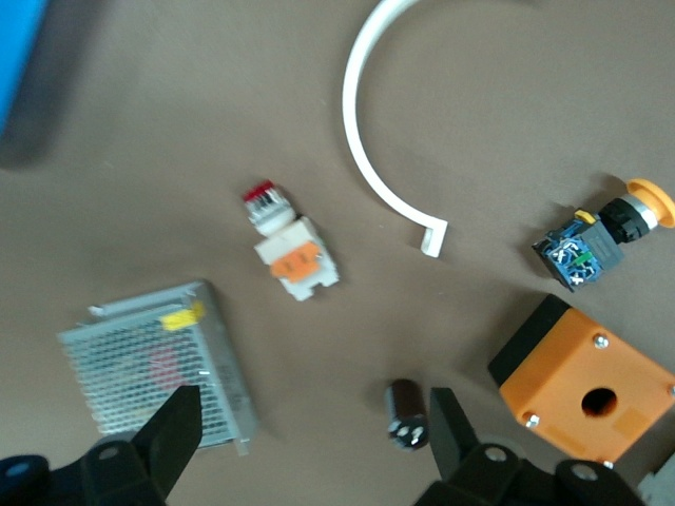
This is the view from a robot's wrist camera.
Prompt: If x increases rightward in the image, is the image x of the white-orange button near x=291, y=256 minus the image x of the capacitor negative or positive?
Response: Negative

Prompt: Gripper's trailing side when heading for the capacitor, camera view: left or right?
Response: Left

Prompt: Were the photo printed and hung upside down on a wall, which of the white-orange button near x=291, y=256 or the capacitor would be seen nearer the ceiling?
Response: The capacitor

